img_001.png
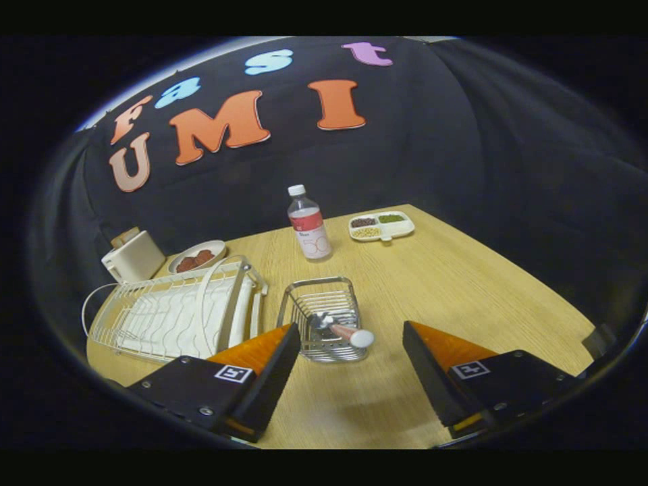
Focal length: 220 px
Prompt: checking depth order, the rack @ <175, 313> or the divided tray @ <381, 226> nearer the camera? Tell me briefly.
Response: the rack

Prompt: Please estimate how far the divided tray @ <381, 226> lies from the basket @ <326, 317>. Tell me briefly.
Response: Approximately 31.9 centimeters.

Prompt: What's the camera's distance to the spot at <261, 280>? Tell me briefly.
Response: Close to 40.1 centimeters.

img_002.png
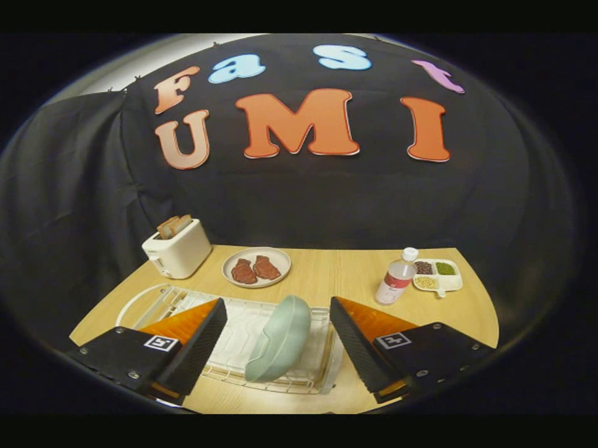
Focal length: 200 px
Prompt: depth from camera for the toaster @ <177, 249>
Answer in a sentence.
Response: I'd estimate 46.4 centimeters.

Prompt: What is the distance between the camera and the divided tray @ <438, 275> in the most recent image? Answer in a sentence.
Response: It's about 45.6 centimeters away.

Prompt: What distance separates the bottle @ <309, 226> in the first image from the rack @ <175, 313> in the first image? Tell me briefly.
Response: Straight line: 33.7 centimeters.

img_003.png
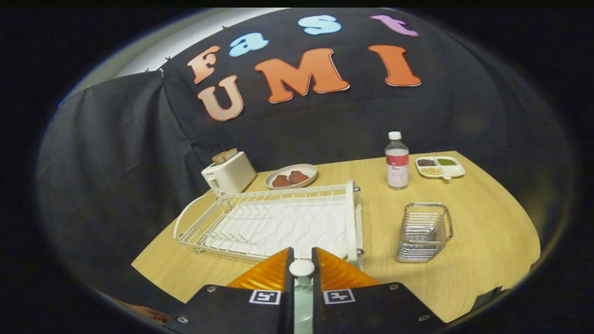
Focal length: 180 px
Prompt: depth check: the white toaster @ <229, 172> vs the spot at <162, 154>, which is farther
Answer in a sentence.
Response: The spot at <162, 154> lies farther out.

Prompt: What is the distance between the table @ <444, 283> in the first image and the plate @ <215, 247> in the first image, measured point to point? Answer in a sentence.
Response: They're about 60.1 centimeters apart.

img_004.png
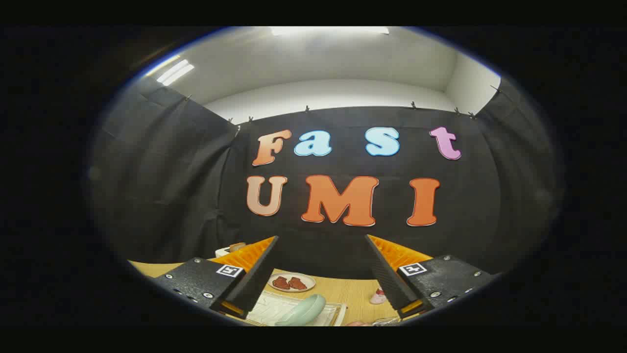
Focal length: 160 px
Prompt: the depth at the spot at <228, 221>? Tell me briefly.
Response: 86.8 centimeters, roughly.

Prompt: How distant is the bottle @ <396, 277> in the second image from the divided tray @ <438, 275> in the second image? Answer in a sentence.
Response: They're about 23.7 centimeters apart.

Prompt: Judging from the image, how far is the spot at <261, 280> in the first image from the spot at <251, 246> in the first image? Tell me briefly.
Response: Close to 23.5 centimeters.

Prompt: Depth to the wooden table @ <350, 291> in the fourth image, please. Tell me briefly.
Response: 52.9 centimeters.

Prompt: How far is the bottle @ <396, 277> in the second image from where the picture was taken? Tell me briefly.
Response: Around 34.6 centimeters.

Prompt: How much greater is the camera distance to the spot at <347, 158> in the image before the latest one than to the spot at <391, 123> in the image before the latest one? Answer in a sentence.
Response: I'd say 13.8 centimeters.

